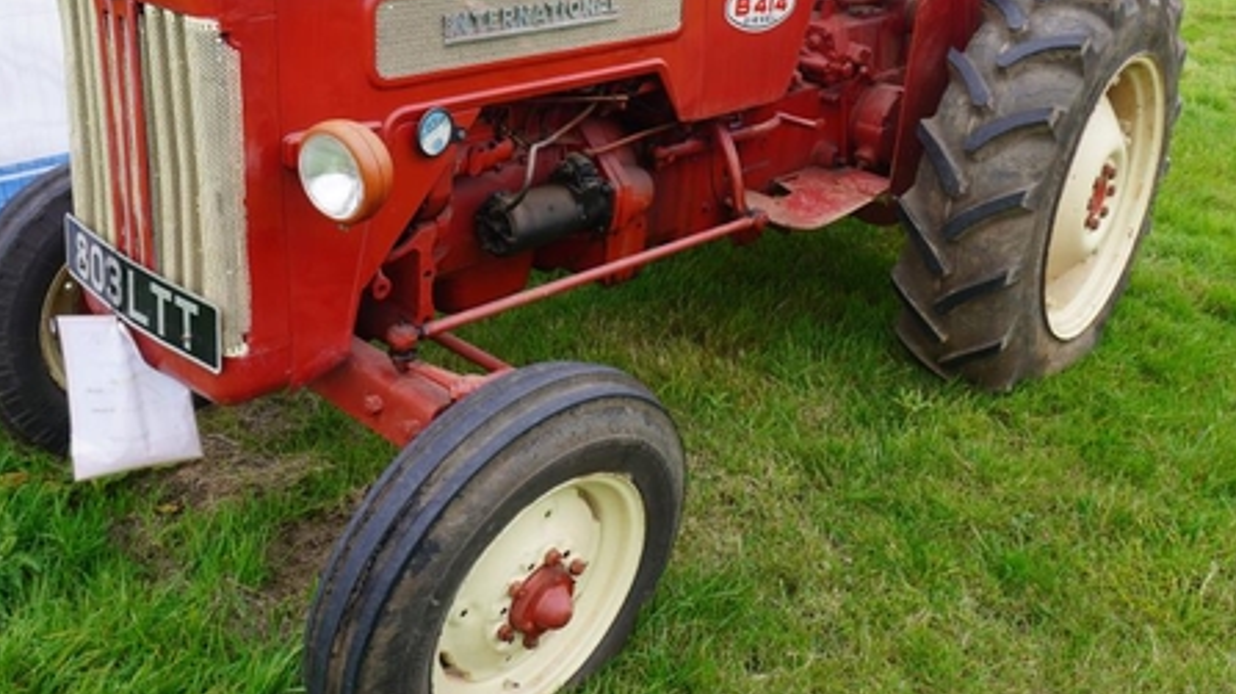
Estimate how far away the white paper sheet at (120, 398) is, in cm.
240.6
